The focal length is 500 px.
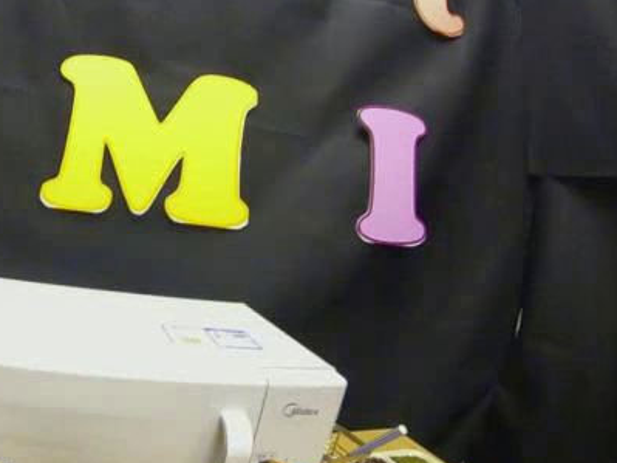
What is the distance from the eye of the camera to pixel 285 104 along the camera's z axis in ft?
2.685

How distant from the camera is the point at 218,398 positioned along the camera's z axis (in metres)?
0.323

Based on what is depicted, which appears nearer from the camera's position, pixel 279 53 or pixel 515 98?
pixel 279 53

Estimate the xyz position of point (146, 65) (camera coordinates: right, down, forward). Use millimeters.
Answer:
(-239, -301, 709)

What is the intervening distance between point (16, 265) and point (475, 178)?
877mm

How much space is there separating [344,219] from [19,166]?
53.3 centimetres

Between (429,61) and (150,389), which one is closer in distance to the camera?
(150,389)

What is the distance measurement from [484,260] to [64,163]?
831 mm

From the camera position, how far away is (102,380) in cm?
28.5

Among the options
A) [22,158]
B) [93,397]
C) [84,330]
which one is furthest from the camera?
[22,158]

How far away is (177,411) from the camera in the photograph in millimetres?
311

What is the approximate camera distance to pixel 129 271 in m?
0.706

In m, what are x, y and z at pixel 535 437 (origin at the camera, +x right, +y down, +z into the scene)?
(0.558, 0.491, 0.948)

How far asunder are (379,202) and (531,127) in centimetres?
51.2

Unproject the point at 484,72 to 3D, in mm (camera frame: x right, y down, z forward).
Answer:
(426, -396, 1025)

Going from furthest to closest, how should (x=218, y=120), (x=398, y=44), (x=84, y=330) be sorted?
1. (x=398, y=44)
2. (x=218, y=120)
3. (x=84, y=330)

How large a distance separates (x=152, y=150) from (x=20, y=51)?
27.5 centimetres

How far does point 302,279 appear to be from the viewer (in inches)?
32.13

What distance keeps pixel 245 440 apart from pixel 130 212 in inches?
19.36

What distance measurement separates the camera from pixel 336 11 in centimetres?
87.2

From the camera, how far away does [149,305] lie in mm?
520

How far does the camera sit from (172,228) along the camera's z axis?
0.736 meters

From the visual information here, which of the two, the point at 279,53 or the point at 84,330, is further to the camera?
the point at 279,53
